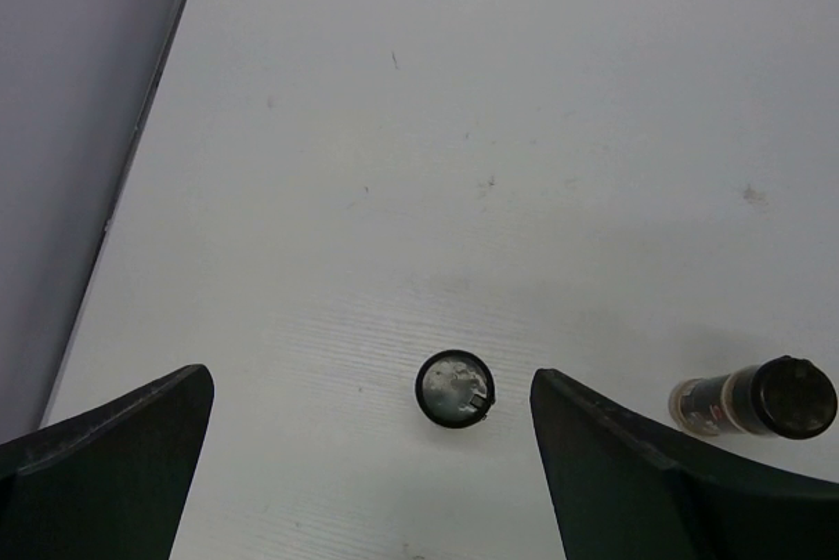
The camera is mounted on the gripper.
Is the gap between the fingertips and the short black-capped jar smaller than 7 cm? (Y/N)

N

